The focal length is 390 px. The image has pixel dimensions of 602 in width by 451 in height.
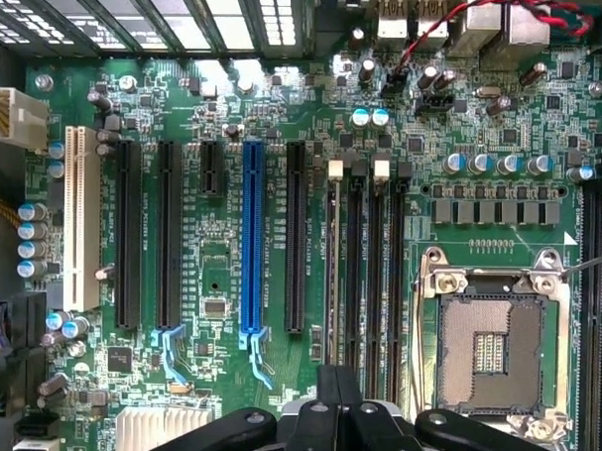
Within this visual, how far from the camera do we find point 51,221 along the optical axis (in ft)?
0.640

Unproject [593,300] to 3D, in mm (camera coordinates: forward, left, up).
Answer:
(186, -143, -37)

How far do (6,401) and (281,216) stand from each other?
14.7 cm

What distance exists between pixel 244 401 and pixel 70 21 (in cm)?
19.0

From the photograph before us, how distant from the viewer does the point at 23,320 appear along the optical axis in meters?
0.181

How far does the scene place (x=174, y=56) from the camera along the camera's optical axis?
195 millimetres

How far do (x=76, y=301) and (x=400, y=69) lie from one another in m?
0.182

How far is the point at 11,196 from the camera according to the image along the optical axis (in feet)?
0.627

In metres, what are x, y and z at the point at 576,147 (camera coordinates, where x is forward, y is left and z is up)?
(0.189, -0.135, 0.039)

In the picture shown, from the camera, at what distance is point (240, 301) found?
0.194 m

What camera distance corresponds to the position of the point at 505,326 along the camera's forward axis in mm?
187

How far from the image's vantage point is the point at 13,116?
0.172 meters

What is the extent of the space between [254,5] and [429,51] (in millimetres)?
89

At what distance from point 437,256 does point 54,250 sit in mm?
191

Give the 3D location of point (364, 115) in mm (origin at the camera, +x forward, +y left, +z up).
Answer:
(184, -30, 52)

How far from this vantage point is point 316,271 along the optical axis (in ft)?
0.632

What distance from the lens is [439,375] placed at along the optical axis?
189 millimetres

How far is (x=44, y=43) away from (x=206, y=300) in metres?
0.143
